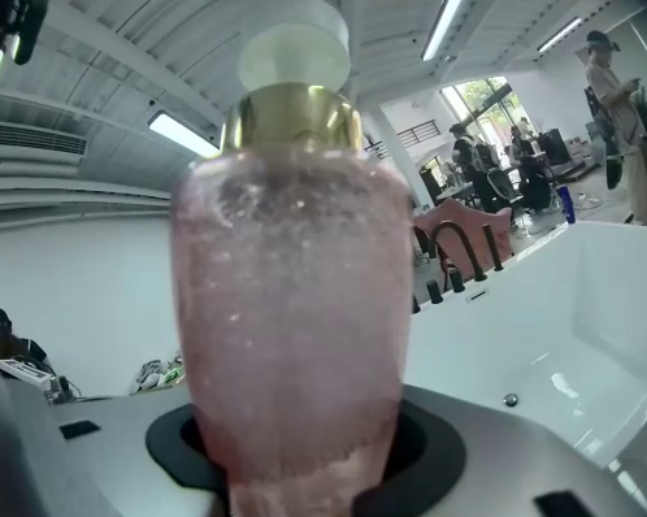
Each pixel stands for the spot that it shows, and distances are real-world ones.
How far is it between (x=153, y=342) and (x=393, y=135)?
4619 mm

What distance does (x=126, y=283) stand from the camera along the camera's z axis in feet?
5.522

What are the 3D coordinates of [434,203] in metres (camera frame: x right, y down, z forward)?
(1.977, -1.006, 3.264)

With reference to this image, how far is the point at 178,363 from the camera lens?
4.495 feet

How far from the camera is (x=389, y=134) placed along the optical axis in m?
3.076

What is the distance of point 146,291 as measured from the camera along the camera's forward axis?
189.4 cm

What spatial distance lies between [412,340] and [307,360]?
32.41 inches

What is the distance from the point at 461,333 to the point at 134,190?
3.248 metres

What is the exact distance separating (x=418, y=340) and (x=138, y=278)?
2939mm

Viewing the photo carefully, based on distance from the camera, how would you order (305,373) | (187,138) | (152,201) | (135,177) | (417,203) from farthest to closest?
1. (417,203)
2. (152,201)
3. (135,177)
4. (187,138)
5. (305,373)

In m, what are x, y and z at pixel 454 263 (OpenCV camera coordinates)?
(1.066, 0.019, 1.463)

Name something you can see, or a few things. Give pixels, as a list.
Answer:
- bottle [289, 339]
- bathtub [594, 290]

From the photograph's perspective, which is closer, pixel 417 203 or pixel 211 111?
pixel 211 111

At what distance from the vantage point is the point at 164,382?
3.437ft

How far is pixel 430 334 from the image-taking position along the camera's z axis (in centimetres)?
71.0

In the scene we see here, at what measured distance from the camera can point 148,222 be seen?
7.625 feet

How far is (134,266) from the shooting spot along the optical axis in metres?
1.871

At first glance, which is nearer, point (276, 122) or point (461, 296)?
point (276, 122)
